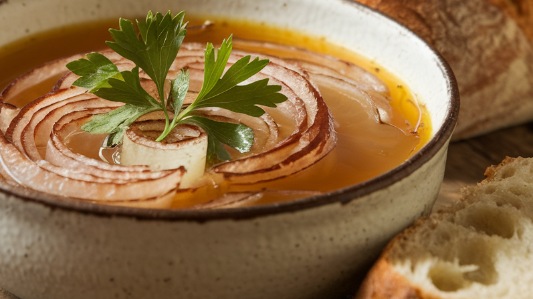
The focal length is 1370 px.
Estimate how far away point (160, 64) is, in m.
0.41
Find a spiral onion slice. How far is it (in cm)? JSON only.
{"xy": [142, 185], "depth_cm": 36.4}
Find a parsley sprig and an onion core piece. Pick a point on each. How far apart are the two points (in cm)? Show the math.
Parsley sprig: pixel (157, 67), depth ≈ 40.8 cm
Onion core piece: pixel (166, 151), depth ≈ 37.9 cm
Gap across the image ≈ 2.4 cm
Depth gap = 40.8 − 37.9 = 2.9 cm
Total distance = √(gap across the image² + depth gap²) = √(2.4² + 2.9²) = 3.8 cm
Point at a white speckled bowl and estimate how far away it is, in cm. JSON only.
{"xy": [174, 241], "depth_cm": 34.4}
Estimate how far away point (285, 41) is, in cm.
47.7
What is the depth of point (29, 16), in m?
0.47
